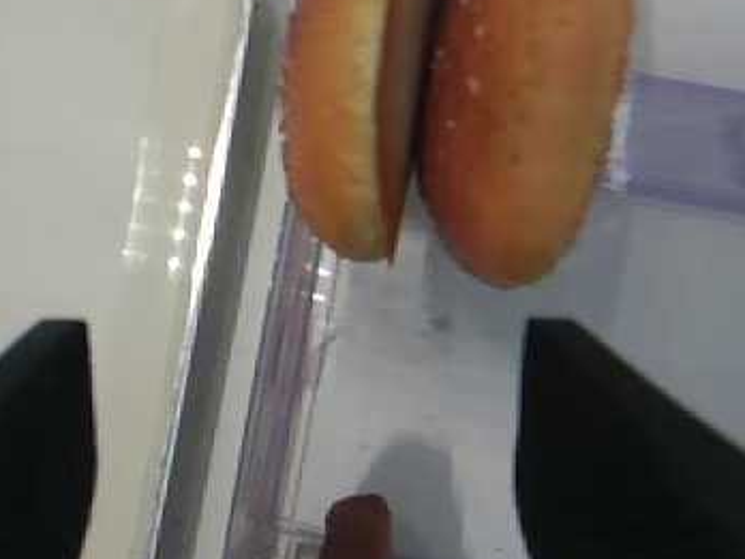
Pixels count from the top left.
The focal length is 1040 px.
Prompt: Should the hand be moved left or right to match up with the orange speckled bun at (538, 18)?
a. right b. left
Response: a

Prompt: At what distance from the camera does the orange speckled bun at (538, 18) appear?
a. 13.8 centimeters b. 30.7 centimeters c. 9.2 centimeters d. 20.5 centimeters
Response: d

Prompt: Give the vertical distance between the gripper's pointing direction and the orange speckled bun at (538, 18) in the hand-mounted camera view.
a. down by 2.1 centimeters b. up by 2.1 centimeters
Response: b

